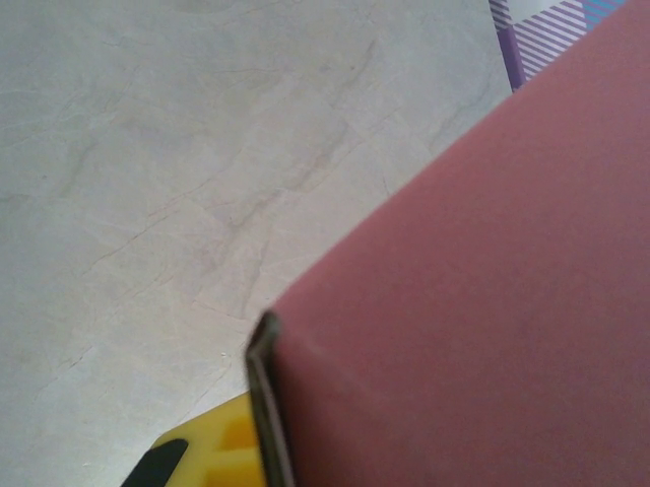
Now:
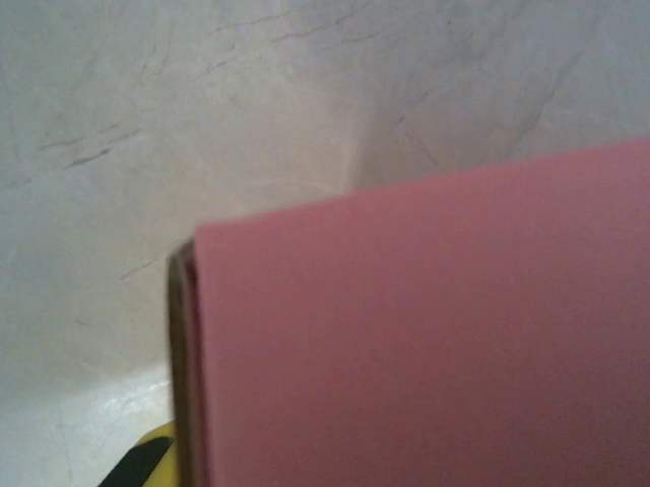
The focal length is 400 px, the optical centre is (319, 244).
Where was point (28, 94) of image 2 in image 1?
[52, 350]
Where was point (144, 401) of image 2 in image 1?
[117, 445]
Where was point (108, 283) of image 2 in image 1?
[92, 403]
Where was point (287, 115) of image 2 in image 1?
[145, 318]
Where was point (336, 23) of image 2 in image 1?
[155, 280]
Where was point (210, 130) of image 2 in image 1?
[117, 336]
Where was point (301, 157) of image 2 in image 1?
[155, 331]
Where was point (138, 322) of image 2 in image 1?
[107, 414]
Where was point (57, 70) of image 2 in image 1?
[59, 338]
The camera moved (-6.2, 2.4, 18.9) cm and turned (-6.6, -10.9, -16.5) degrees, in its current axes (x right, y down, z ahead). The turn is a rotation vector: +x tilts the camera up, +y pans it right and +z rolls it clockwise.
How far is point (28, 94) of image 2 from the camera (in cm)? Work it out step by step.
Match in image 1: (52, 350)
Lens distortion: small
Corrected for the turn = (52, 350) rotated by (6.6, 10.9, 16.5) degrees = (142, 234)
Disparity in y = 234 - 94 = 140 px
Pixels from centre = 234 - 244 = -10 px
Depth = (focal length * move down - pixels from centre * move ahead) / disparity = (400 * 2.4 - (-10) * 18.9) / 140 = (960 - (-189)) / 140 = 1149 / 140 = 8.2 cm
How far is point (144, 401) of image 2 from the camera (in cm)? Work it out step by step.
Match in image 1: (117, 445)
Lens distortion: small
Corrected for the turn = (117, 445) rotated by (6.6, 10.9, 16.5) degrees = (174, 331)
Disparity in y = 331 - 401 = -70 px
Pixels from centre = 331 - 244 = 87 px
Depth = (focal length * move down - pixels from centre * move ahead) / disparity = (400 * 2.4 - 87 * 18.9) / (-70) = (960 - 1644.3) / (-70) = -684.3 / (-70) = 9.8 cm
